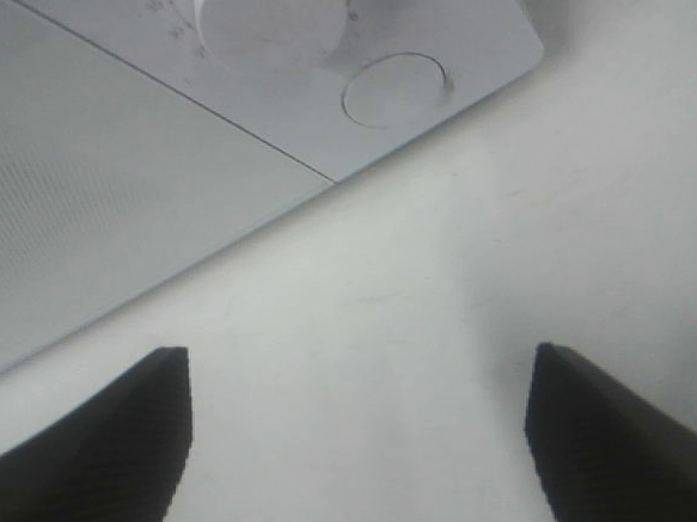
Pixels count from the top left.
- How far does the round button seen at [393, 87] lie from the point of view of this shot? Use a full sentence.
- The estimated depth of the round button seen at [393, 87] from the camera is 198 millimetres.
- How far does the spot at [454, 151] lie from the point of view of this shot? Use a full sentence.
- The estimated depth of the spot at [454, 151] from the camera is 238 millimetres.
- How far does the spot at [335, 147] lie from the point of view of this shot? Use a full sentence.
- The estimated depth of the spot at [335, 147] from the camera is 222 millimetres.
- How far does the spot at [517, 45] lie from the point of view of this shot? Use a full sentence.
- The estimated depth of the spot at [517, 45] from the camera is 196 millimetres.
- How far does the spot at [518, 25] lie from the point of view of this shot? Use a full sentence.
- The estimated depth of the spot at [518, 25] from the camera is 189 millimetres.
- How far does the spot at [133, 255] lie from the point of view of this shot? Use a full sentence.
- The estimated depth of the spot at [133, 255] from the camera is 263 millimetres.
